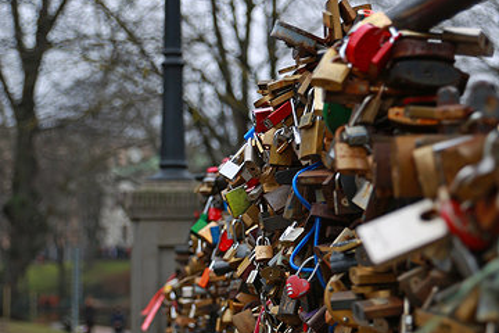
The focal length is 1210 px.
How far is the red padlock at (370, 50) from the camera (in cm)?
244.5
